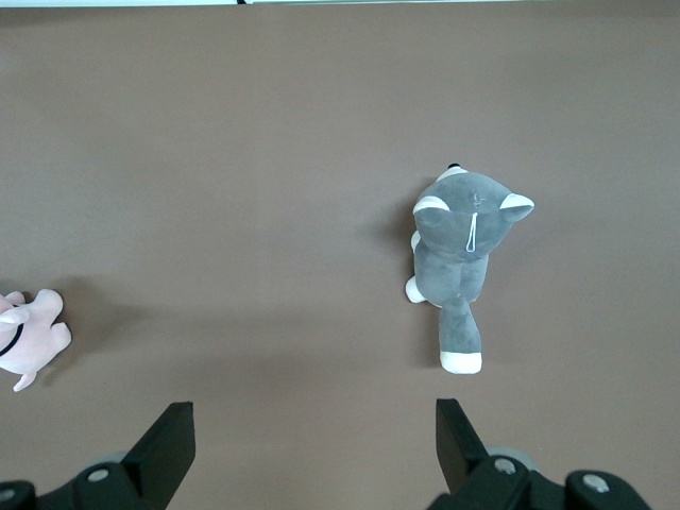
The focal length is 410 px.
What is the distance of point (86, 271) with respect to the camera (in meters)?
0.628

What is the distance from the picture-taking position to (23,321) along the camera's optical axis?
1.686 feet

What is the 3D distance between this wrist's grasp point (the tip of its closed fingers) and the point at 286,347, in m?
0.484

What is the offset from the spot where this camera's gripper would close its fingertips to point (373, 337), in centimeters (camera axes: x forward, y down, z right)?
(47.2, 6.5, 5.8)

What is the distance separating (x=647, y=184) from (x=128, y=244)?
809 millimetres

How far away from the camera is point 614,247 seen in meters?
0.635

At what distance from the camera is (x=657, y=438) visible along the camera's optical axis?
2.105ft

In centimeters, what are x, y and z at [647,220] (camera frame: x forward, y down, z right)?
(63.4, -5.6, 47.5)

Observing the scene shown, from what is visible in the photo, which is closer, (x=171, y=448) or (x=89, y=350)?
(x=171, y=448)

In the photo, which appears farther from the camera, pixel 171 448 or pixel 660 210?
pixel 660 210

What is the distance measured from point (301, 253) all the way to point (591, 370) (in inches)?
19.24

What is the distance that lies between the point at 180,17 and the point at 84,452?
0.688 meters

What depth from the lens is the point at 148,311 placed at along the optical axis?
631mm

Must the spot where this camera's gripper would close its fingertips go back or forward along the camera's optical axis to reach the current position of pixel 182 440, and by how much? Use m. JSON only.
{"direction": "back", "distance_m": 0.025}

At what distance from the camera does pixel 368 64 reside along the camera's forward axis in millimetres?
626

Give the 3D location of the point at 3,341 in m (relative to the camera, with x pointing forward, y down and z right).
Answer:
(0.515, 0.107, -0.428)

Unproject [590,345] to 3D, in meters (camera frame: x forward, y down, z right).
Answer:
(0.638, 0.139, 0.387)

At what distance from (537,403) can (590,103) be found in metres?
0.473

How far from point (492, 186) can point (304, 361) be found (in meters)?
0.372

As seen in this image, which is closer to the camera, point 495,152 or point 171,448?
point 171,448

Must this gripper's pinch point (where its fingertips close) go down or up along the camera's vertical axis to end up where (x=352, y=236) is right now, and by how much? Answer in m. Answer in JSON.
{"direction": "up", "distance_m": 0.091}

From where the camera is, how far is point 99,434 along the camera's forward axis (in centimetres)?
63.4

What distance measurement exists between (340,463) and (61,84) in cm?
72.7

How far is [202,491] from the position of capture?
0.639 meters

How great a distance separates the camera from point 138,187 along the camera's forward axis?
0.626 m
